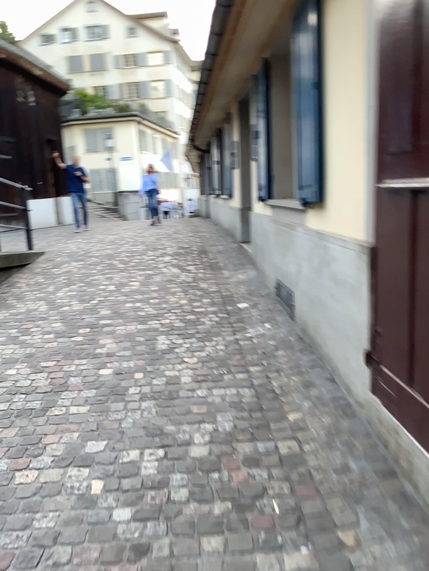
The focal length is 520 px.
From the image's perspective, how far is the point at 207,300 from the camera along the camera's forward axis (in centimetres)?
498

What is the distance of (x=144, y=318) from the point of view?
4525 millimetres

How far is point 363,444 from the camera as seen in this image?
2381mm

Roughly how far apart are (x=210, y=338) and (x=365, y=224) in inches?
74.0

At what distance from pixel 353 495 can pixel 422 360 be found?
624mm

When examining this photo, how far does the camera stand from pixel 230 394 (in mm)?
3027

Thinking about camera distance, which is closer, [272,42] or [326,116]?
[326,116]

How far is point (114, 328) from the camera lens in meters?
4.30

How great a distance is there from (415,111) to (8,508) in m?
2.15

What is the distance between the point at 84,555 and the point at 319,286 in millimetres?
1983

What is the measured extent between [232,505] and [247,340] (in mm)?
1895

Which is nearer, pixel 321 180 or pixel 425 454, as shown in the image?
pixel 425 454

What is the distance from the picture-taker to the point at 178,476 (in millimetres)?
2278

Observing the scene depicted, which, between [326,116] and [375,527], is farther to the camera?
[326,116]

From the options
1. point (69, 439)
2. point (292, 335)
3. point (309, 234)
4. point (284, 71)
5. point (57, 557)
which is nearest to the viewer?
point (57, 557)

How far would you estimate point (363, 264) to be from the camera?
241 cm

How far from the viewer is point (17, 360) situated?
3717 mm

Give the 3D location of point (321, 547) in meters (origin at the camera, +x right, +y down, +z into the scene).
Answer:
(0.37, 0.92, 1.82)

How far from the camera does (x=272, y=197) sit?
4.70 metres

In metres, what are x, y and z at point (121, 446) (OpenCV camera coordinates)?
(-0.45, 0.78, 2.53)

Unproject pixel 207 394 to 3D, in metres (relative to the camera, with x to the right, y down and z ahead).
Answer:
(-0.04, 0.64, 3.04)

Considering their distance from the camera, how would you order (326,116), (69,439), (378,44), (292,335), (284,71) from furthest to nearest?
(284,71) > (292,335) > (326,116) > (69,439) > (378,44)

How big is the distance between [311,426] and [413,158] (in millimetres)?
1404
